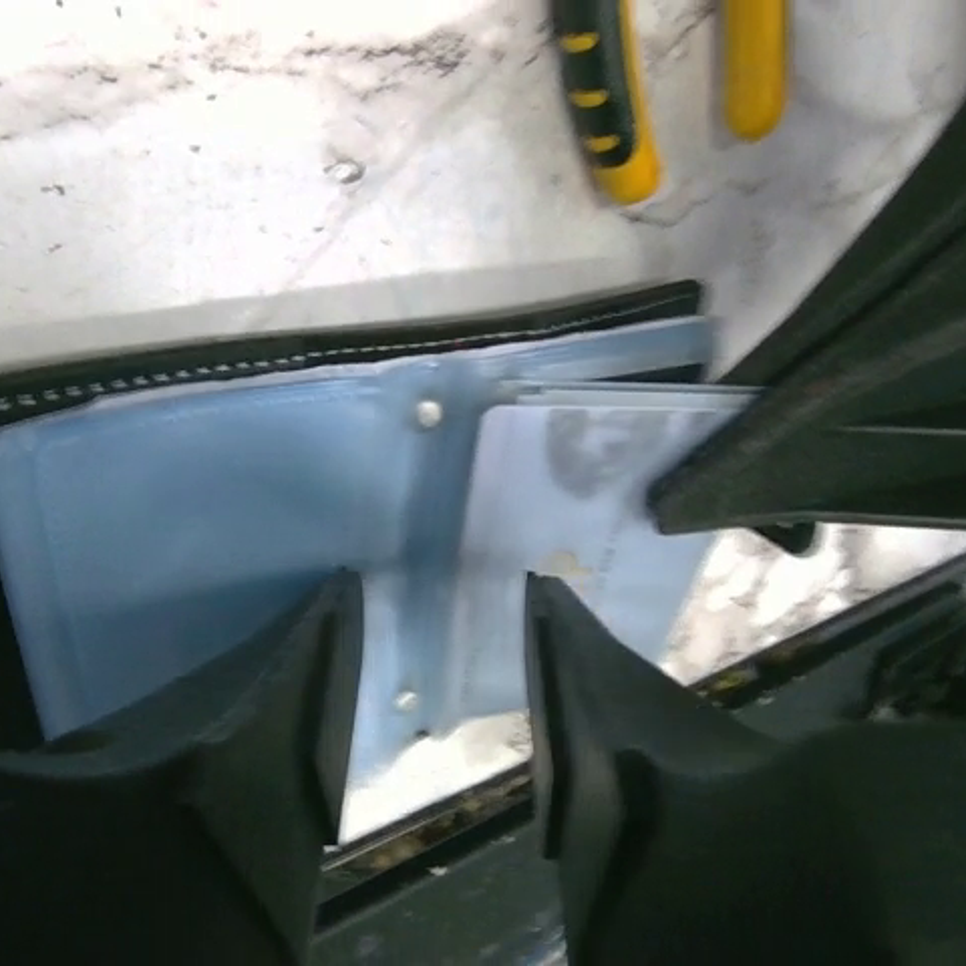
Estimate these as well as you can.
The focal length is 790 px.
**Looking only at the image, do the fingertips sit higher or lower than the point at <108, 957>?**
In the image, the fingertips appear higher than the point at <108, 957>.

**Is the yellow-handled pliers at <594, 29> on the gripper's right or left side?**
Right, judging by the image.

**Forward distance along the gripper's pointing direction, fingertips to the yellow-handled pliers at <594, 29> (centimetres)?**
Approximately 7.1 centimetres.

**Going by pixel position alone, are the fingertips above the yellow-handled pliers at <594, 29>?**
No.

